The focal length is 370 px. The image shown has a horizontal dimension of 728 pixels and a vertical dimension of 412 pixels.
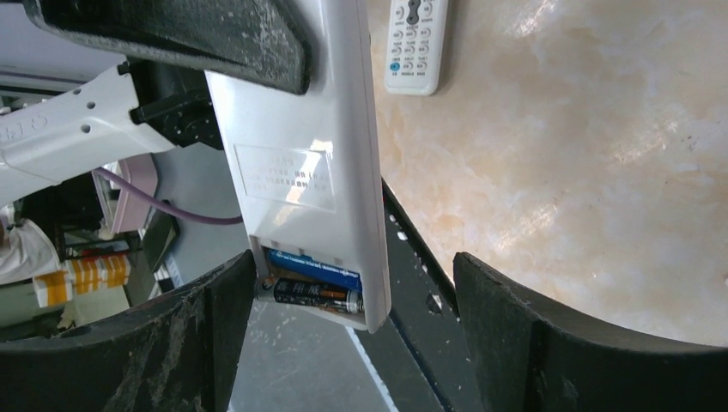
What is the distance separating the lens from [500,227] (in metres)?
0.272

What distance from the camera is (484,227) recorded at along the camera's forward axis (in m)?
0.280

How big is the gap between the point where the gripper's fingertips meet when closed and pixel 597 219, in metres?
0.170

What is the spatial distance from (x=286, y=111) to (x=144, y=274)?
12.802ft

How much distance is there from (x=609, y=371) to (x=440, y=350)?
0.916 ft

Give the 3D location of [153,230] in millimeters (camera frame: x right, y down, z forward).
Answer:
(-408, 42, 712)

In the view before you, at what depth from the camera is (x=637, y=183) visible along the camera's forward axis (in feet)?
0.701

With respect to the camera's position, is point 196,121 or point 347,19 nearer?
point 347,19

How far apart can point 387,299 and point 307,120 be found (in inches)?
2.62

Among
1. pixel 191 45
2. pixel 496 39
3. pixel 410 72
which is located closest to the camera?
pixel 191 45

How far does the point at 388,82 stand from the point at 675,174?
0.196 metres

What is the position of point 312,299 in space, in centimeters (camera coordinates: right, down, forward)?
(-1.8, 3.3, 13.3)

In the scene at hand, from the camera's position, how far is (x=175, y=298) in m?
0.095

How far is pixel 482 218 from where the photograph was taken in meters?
0.280

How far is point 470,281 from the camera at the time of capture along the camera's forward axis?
0.127 metres

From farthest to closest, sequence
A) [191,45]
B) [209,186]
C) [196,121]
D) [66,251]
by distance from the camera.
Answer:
[66,251], [209,186], [196,121], [191,45]

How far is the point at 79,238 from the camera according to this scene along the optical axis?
274.8 centimetres

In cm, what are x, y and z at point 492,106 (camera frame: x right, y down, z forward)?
(9.2, -7.3, 26.5)

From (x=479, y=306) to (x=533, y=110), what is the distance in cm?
17.9

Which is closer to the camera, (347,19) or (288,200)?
(347,19)

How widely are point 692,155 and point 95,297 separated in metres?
4.691

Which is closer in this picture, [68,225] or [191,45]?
[191,45]

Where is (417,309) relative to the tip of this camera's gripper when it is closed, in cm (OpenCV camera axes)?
(5.1, 6.9, 18.0)

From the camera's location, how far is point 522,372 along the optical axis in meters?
0.086

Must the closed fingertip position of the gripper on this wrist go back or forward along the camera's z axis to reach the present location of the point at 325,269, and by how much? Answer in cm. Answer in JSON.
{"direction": "back", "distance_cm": 2.1}

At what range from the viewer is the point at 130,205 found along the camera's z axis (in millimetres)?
693

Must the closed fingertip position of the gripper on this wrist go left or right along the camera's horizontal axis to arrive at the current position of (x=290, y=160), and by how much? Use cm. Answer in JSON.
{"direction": "left", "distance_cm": 1.8}
